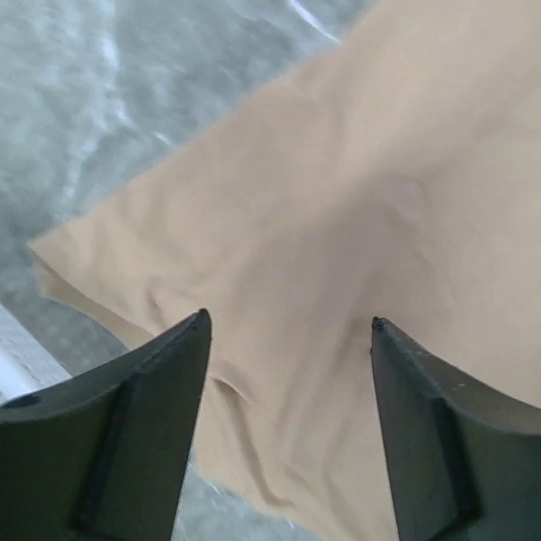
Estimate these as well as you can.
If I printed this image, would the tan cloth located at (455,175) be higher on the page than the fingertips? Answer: Yes.
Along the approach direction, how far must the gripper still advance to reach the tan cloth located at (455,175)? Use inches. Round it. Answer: About 7in.
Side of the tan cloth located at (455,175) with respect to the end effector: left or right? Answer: Right.
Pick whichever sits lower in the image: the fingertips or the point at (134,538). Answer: The point at (134,538).
